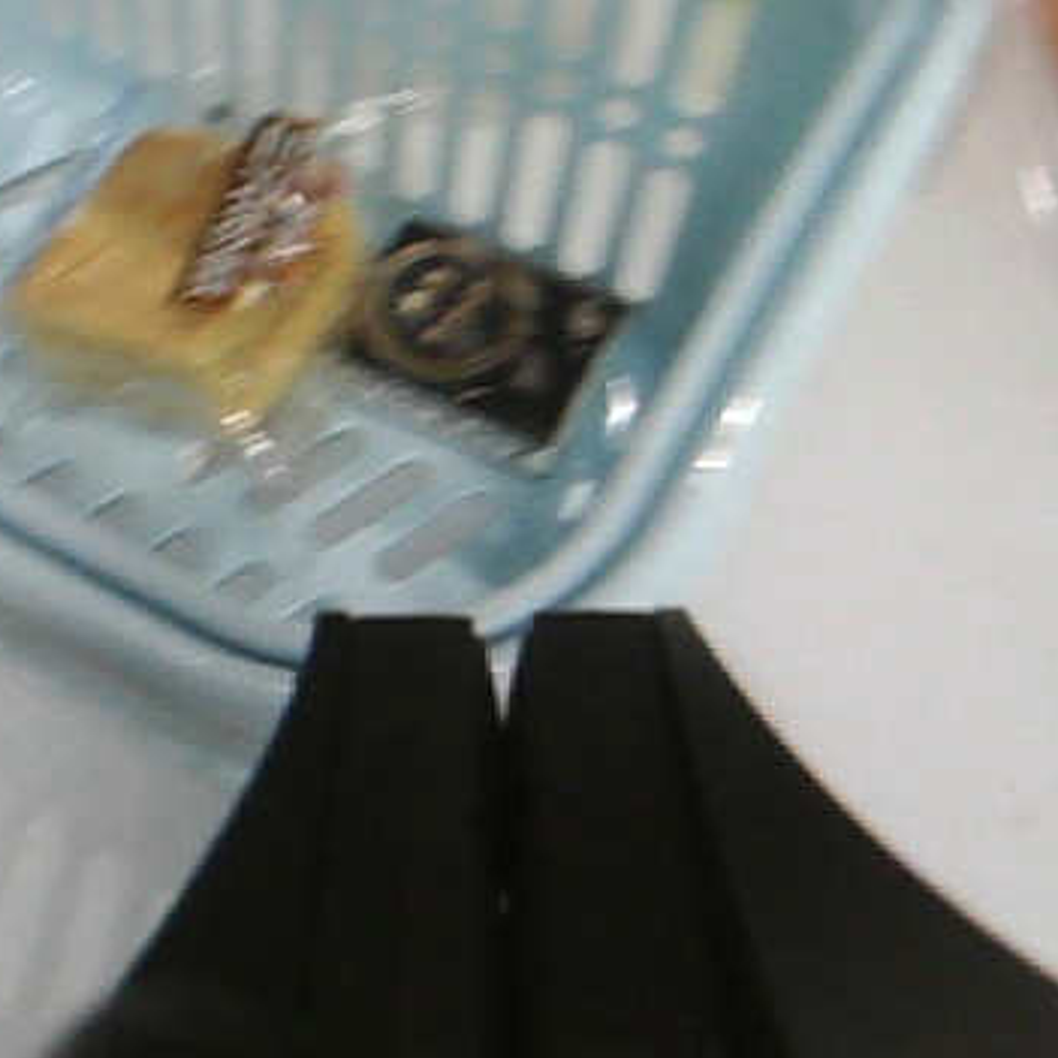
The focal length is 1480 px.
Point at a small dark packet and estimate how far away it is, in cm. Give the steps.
Location: (468, 330)
Endpoints: (429, 421), (516, 256)
Span in the image = √((516 - 429)² + (421 - 256)²) = 187 px
Physical span ≈ 5.7 cm
Distance = focal length × physical span / span in the image = 1480 × 5.7 / 187 = 45.1 cm
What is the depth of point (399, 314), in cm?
42.9
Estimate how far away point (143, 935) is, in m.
0.36
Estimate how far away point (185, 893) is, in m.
0.08
